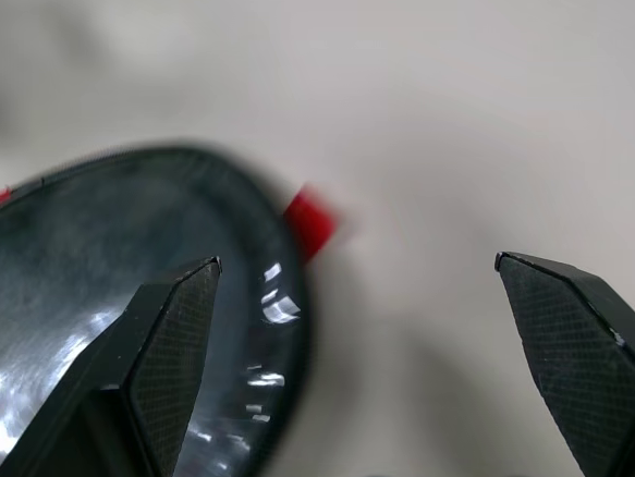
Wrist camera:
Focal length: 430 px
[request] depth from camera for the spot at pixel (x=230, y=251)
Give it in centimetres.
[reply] 17.0
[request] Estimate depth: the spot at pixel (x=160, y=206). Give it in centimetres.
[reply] 18.8
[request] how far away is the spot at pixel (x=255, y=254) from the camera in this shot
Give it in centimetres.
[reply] 16.7
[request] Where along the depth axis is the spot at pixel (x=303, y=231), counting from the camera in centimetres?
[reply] 18.6
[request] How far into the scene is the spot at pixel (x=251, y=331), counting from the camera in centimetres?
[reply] 15.3
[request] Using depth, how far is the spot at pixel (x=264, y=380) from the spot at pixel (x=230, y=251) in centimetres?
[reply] 5.2
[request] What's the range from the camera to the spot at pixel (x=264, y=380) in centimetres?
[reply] 14.5
